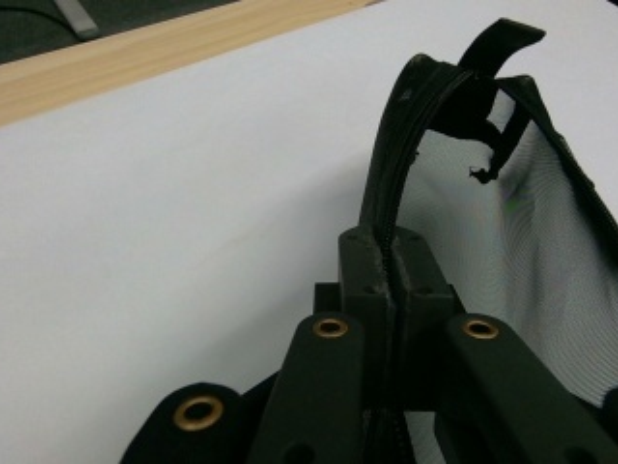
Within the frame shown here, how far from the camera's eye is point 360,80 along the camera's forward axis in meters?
0.314

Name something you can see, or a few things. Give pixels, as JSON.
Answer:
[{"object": "mesh pouch", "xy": [551, 290]}]

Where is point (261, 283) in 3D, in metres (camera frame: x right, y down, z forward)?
(-0.024, 0.026, 0.217)

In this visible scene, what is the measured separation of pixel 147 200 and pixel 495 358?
0.221 metres

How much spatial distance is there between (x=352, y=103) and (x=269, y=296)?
15.9 centimetres

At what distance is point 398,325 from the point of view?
0.271 ft

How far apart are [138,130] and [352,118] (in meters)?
0.140

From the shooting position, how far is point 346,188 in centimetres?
25.4

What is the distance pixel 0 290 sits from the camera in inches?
8.29

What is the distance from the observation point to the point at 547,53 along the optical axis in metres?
0.346

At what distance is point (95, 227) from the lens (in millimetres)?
233

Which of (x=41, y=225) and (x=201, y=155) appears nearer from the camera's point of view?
(x=41, y=225)

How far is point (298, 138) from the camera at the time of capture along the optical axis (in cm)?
27.6

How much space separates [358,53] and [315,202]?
0.157m

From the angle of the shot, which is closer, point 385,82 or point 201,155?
point 201,155

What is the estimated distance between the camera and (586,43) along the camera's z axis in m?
0.358

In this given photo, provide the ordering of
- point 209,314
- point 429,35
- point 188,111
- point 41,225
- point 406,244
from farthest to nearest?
1. point 429,35
2. point 188,111
3. point 41,225
4. point 209,314
5. point 406,244

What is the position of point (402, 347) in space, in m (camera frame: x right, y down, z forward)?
(0.018, 0.022, 0.081)
